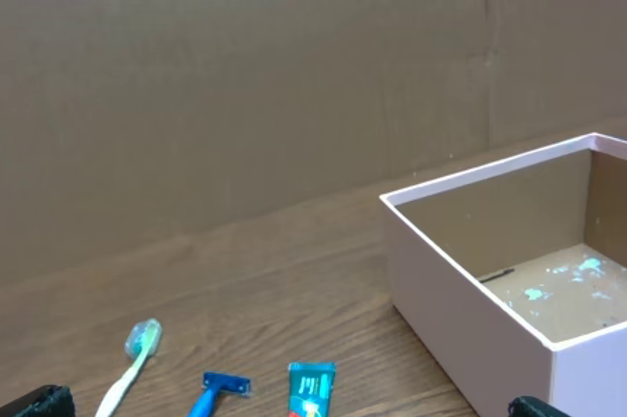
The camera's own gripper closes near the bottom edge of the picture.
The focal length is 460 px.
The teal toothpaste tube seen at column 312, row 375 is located 9.6 inches from the end effector's fingertips.
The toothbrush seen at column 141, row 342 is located 13.6 inches from the end effector's fingertips.
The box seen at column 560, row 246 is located 15.6 inches from the end effector's fingertips.
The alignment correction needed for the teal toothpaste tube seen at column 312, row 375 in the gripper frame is 0.7 inches right and 6.1 inches down.
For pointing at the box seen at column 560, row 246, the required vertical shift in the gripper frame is down.
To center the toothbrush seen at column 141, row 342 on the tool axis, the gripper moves 5.2 inches left and 7.1 inches down.
